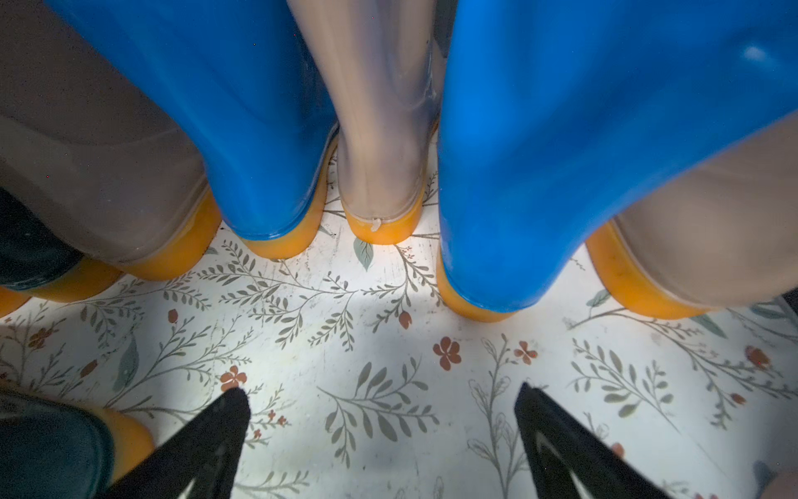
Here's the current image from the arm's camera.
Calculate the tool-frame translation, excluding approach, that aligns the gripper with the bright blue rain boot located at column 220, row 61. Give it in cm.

Left by 6.4 centimetres; up by 9.8 centimetres

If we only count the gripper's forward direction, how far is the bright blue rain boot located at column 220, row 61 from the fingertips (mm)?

About 61 millimetres

